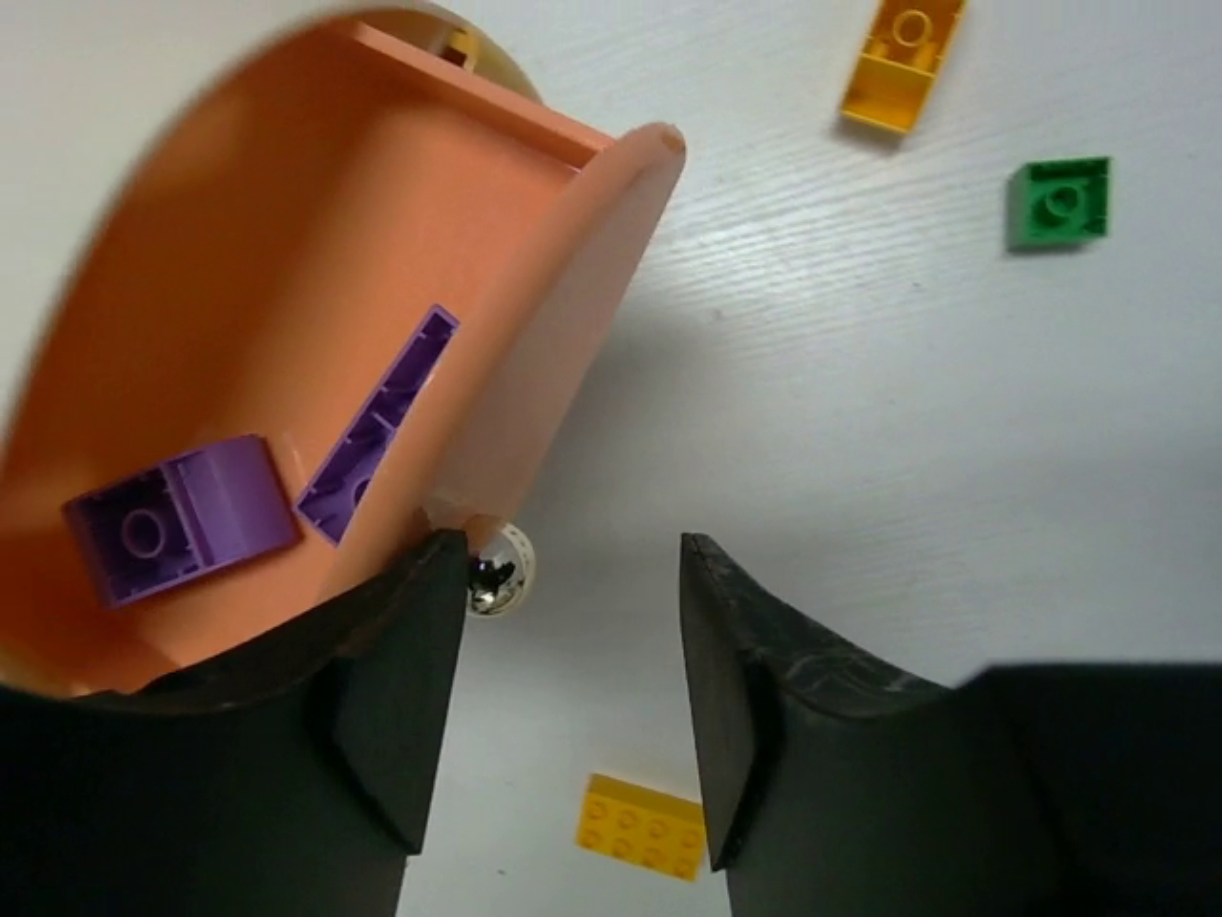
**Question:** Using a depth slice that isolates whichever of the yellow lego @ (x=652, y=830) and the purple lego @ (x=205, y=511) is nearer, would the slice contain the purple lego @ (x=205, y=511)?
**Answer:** yes

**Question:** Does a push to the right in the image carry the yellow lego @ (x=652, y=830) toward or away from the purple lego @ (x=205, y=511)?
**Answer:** away from

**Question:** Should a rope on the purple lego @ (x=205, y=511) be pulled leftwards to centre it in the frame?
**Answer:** no

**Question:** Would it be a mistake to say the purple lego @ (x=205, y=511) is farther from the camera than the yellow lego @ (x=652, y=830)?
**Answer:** yes

